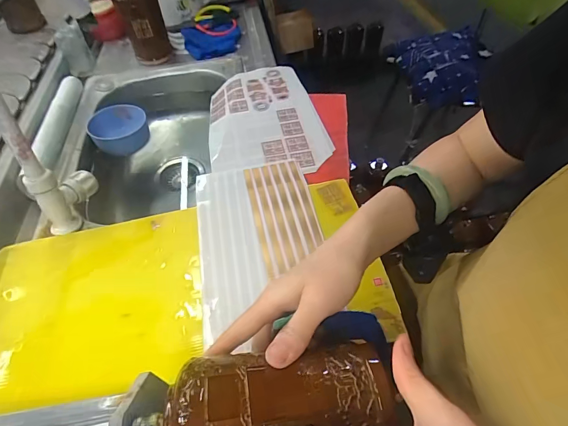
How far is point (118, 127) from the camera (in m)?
0.681
